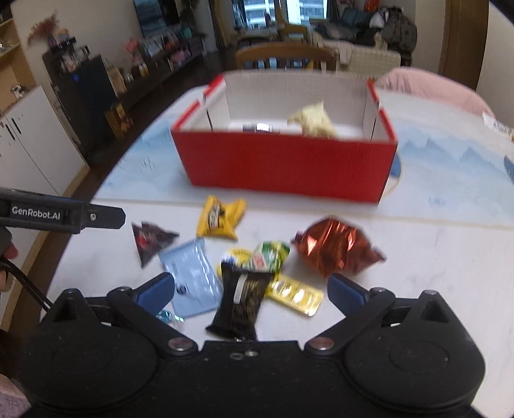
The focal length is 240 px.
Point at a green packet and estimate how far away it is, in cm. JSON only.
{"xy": [268, 257], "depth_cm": 24.7}
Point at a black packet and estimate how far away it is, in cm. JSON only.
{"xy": [152, 238], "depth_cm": 28.0}
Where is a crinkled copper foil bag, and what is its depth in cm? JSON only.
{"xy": [331, 246], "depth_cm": 21.5}
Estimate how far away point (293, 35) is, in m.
3.52
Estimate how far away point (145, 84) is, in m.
2.39
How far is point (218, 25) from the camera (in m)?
3.49
